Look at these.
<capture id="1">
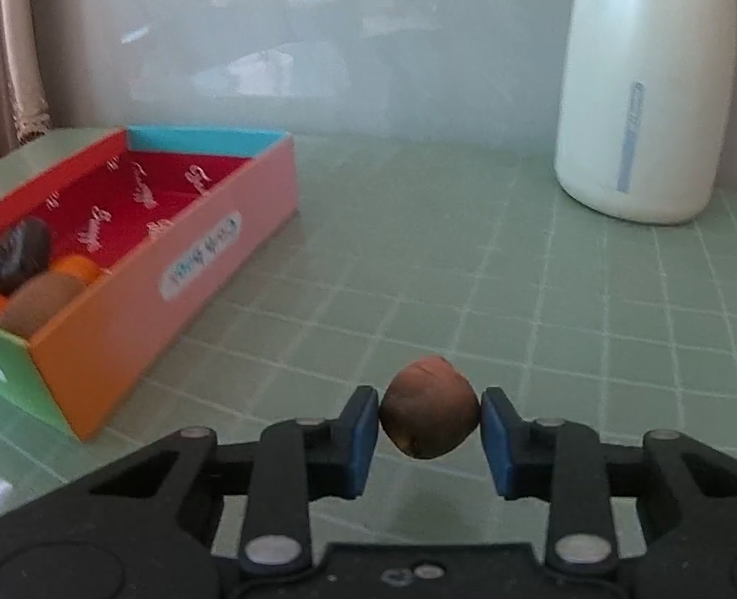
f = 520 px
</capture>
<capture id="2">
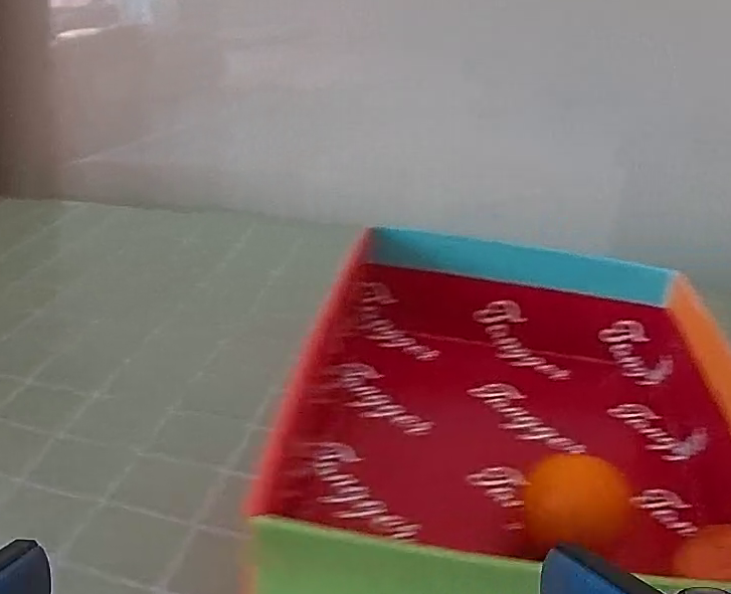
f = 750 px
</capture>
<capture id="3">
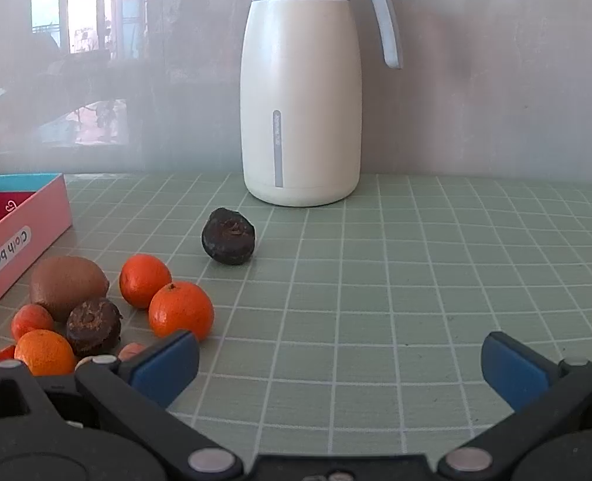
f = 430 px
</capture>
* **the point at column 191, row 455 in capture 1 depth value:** 0.08 m
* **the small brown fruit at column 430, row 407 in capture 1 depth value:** 0.12 m
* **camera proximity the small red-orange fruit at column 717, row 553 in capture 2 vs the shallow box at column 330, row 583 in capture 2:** The shallow box
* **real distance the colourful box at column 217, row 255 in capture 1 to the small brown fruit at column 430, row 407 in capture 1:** 0.20 m
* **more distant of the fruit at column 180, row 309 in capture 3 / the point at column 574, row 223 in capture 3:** The point at column 574, row 223 in capture 3
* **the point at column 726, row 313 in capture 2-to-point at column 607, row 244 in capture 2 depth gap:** 0.08 m
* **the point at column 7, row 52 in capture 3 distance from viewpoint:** 0.56 m
